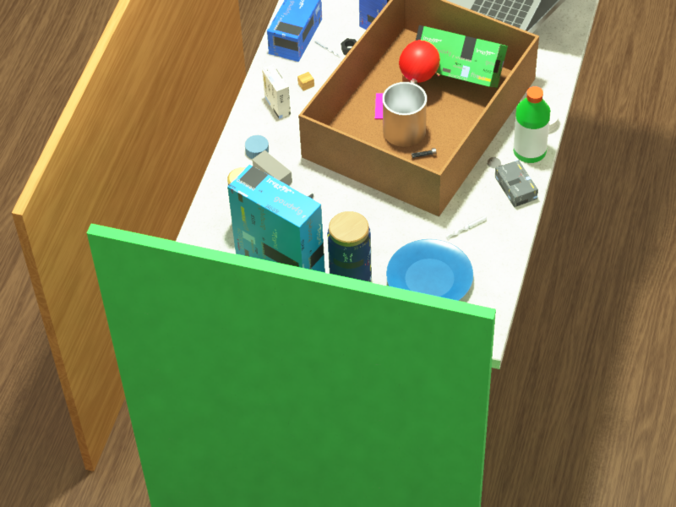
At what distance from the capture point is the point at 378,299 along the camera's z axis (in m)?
2.615

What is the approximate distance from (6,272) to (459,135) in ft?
4.316

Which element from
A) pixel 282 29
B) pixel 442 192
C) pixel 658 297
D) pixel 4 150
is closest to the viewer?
pixel 442 192

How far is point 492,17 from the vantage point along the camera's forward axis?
346.2 cm

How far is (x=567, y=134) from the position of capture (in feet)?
14.030

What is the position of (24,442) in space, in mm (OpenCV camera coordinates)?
(-695, 418, 3774)

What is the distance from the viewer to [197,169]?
403.0 cm

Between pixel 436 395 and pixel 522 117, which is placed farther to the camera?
pixel 522 117

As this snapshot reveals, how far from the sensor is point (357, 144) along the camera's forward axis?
314.0 cm

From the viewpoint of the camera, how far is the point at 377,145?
3.274 metres

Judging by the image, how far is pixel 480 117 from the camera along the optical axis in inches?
124.22

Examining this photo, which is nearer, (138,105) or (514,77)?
(514,77)

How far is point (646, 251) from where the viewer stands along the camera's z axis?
4047 mm

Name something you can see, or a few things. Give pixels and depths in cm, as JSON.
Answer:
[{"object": "plate", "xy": [431, 269], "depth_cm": 309.0}, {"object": "block", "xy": [306, 81], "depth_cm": 335.5}]

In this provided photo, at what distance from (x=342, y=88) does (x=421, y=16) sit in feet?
0.810

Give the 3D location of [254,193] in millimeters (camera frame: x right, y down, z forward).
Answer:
(-142, -102, 2913)

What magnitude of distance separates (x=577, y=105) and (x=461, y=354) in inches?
70.80

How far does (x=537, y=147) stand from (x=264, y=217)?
59.5cm
